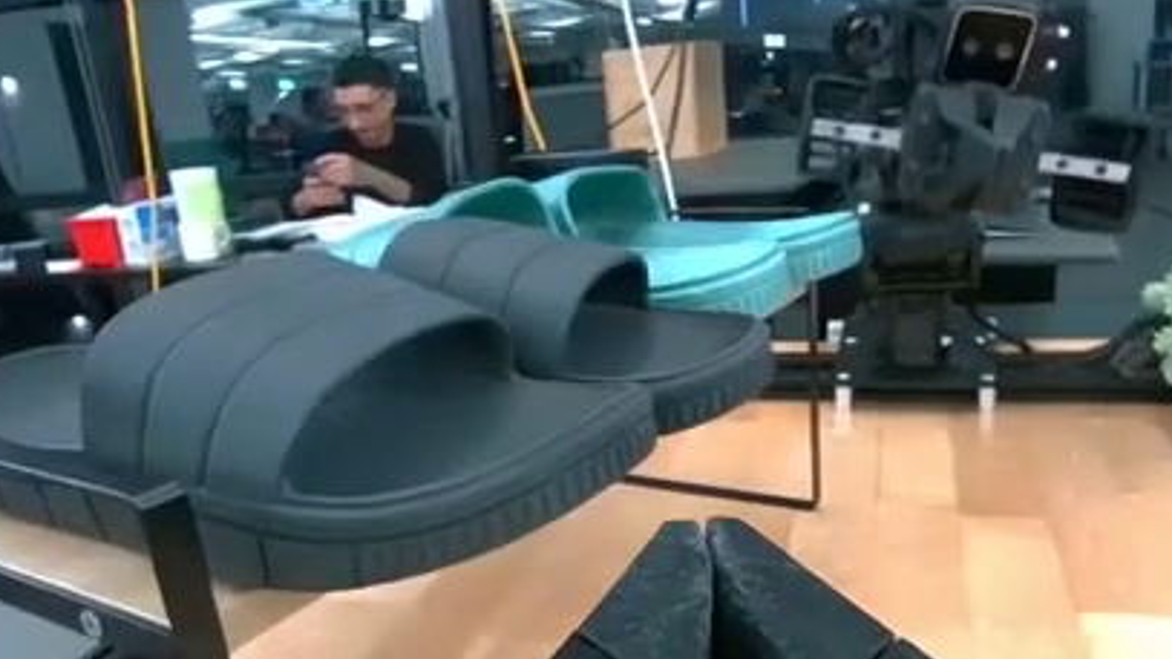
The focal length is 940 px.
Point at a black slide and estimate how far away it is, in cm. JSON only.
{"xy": [298, 384], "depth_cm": 21.2}
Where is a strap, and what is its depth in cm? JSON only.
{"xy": [502, 266], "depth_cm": 28.5}
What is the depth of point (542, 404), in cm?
23.7
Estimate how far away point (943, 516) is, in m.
0.542
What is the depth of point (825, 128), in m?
0.530
